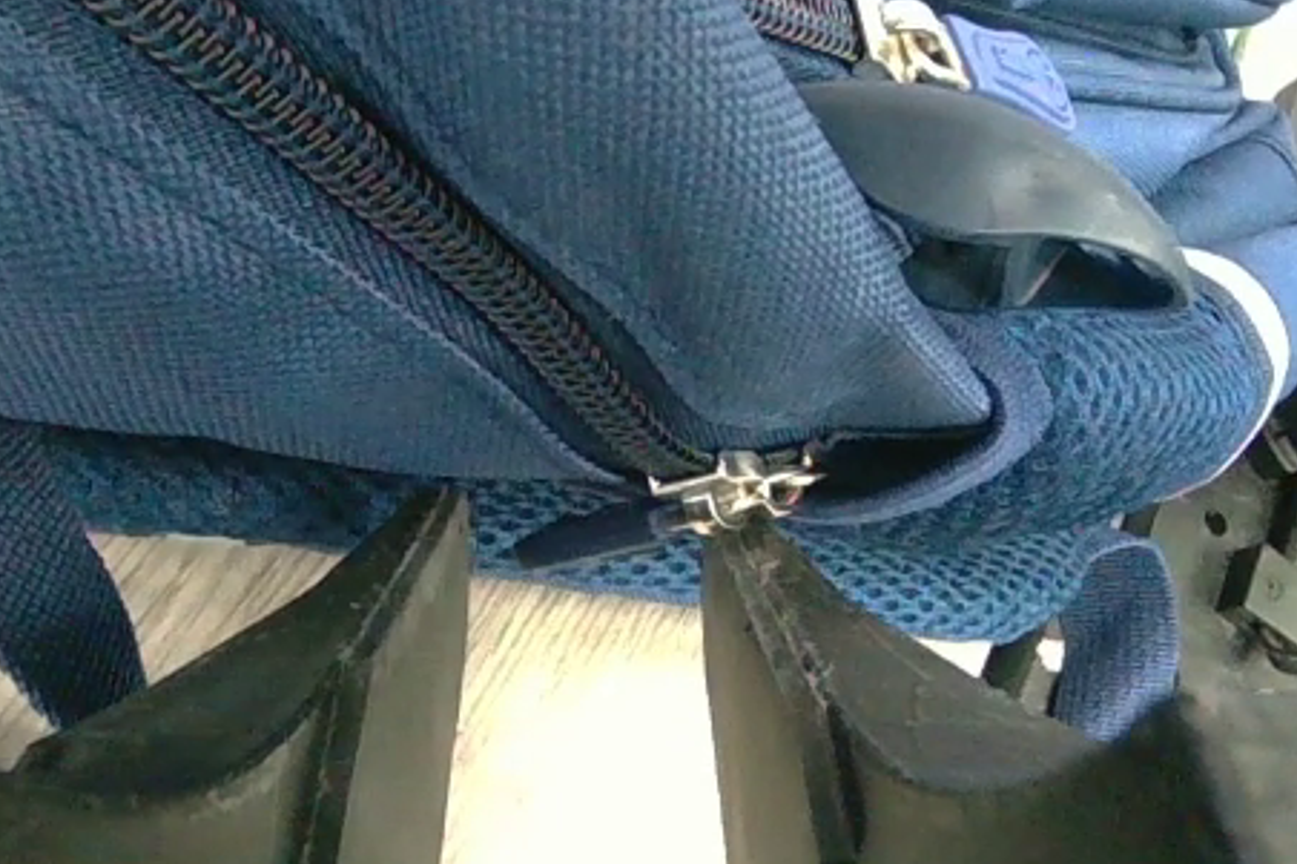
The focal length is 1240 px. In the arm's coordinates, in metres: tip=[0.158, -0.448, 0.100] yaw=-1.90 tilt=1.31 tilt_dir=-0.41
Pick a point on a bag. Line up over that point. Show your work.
Bag: pixel (124, 78)
Going straight down, the gripper lands at: (575, 529)
Gap right in the image: about -0.051 m
Gap up in the image: about 0.006 m
Image right, in the arm's axes = (cos(yaw), sin(yaw)) = (cos(-1.90), sin(-1.90)) = (-0.323, -0.946)
Image up, in the arm's axes = (-sin(yaw), cos(yaw)) = (0.946, -0.323)
Move = gap right * image right + gap up * image up = -0.051 * (-0.323, -0.946) + 0.006 * (0.946, -0.323) = (0.022, 0.046) m
Target = tip + move = (0.158, -0.448) + (0.022, 0.046) = (0.180, -0.402) m
Distance to move = sqrt(0.022^2 + 0.046^2) = 0.051 m
Lined up before moving (within 0.02 m)? 0.051 >= 0.02, so no
